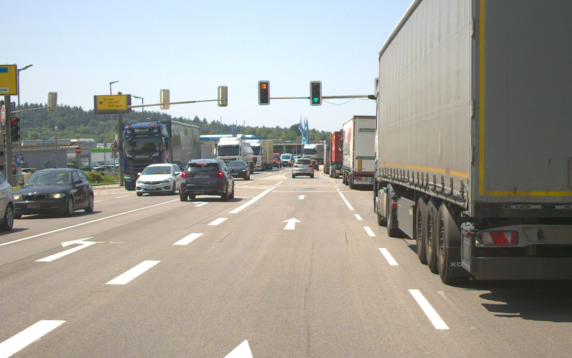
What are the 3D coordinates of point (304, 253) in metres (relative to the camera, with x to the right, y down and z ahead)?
(0.31, 1.23, 17.70)

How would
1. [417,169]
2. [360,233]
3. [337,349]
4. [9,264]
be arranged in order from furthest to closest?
[360,233], [417,169], [9,264], [337,349]

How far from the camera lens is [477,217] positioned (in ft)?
35.1

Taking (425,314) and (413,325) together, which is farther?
(425,314)

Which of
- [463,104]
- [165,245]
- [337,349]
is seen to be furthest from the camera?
[165,245]

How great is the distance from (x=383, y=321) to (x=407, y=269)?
497 cm

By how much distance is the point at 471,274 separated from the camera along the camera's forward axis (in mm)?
12413

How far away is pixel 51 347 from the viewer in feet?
28.3

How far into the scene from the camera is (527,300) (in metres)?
12.0

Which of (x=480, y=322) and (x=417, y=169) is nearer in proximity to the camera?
(x=480, y=322)

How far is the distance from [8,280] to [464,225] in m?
5.62

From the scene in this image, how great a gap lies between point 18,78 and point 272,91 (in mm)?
16157

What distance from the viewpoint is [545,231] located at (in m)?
15.6

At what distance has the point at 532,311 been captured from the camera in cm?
1074

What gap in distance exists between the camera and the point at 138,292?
40.6 feet

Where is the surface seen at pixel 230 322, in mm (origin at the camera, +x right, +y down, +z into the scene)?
(-528, 1363, 10182)

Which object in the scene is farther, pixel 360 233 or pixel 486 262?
pixel 360 233

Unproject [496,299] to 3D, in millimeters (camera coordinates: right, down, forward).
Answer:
(2385, 1355, 12015)

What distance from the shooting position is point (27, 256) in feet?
53.8

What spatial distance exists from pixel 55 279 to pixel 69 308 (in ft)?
8.15

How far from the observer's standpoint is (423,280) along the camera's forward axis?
45.7 ft

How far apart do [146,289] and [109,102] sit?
59288 mm

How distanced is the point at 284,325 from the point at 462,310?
7.14 ft
